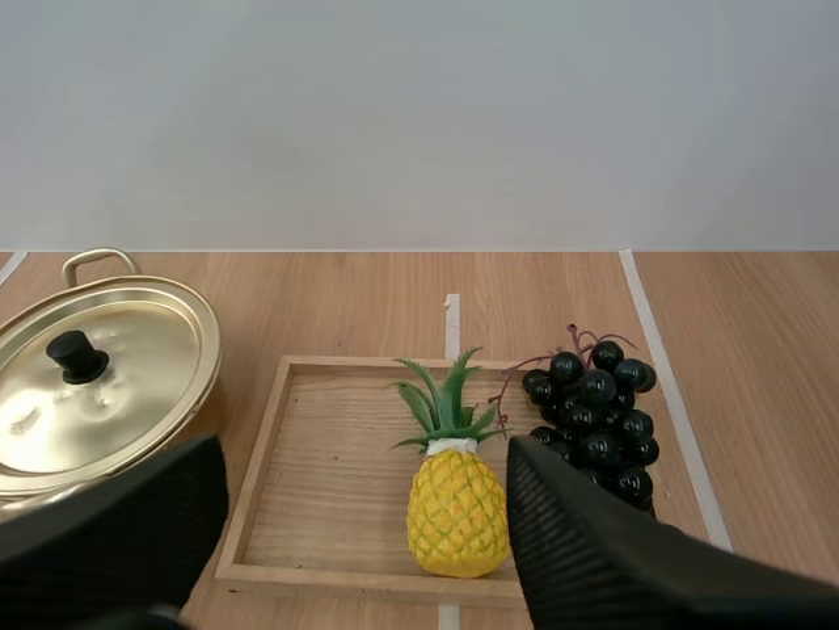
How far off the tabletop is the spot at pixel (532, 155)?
10 cm
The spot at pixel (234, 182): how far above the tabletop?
8 cm
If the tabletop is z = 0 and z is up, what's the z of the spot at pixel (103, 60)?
19 cm
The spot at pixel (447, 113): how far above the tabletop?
14 cm
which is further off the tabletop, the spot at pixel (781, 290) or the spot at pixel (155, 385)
the spot at pixel (155, 385)
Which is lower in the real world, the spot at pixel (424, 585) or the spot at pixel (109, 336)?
the spot at pixel (424, 585)
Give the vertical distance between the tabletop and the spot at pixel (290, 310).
0 cm
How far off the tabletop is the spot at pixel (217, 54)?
19 cm
